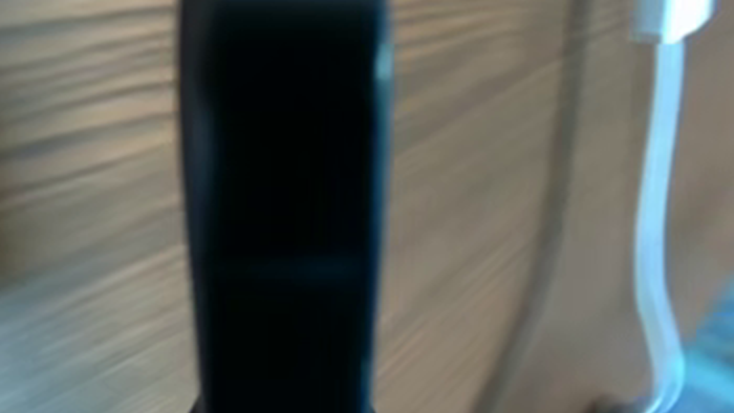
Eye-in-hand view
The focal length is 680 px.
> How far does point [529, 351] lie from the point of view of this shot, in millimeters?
Approximately 437 mm.
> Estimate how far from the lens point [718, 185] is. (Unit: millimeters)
664 mm or so.
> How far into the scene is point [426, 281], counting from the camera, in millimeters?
That's 329 mm.
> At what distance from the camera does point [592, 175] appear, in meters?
It's roughly 0.445 m from the lens.
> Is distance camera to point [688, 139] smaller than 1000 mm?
Yes.
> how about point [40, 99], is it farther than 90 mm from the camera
Yes.
